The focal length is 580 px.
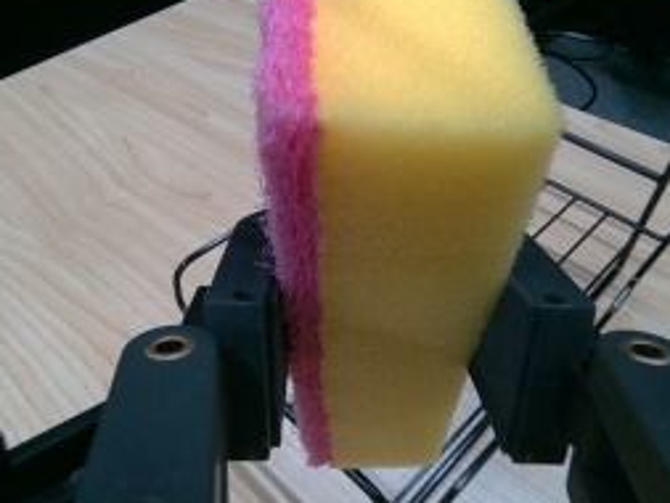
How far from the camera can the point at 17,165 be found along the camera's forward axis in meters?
0.40

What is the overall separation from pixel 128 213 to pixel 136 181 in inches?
1.23

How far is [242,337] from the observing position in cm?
7.5

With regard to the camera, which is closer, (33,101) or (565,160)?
(565,160)

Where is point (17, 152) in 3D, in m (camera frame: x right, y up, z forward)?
(-0.227, 0.071, 0.404)

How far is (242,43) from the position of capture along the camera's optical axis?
0.51 metres

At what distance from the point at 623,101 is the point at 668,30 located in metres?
0.28

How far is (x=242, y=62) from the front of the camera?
484 mm

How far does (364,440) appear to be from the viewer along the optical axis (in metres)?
0.11

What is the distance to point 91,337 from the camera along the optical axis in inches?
11.54

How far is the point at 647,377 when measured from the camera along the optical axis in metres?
0.07

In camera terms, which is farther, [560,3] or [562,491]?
[560,3]

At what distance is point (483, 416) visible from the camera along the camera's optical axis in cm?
25.4

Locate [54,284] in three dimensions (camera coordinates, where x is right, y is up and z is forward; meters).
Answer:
(-0.156, -0.018, 0.318)

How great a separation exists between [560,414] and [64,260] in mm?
315

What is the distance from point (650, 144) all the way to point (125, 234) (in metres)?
0.35

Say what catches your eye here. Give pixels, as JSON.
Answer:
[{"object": "black wire rack", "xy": [613, 221]}, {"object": "yellow sponge", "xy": [414, 170]}]

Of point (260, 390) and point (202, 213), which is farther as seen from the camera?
point (202, 213)
